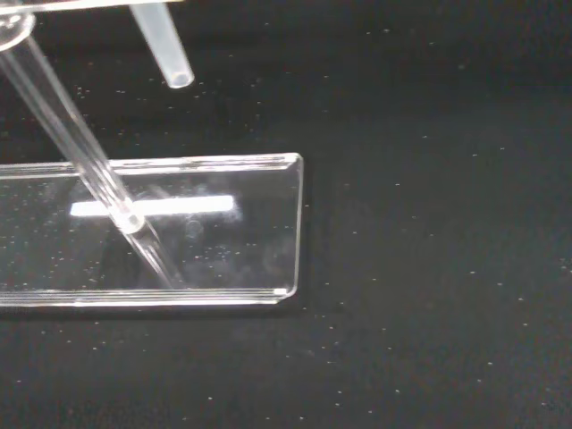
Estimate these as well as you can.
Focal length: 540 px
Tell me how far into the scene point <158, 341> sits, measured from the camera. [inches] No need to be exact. 11 inches.
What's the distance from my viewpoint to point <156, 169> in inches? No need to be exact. 14 inches.
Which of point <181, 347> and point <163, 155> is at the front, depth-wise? Point <181, 347>.
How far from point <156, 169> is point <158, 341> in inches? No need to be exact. 5 inches.
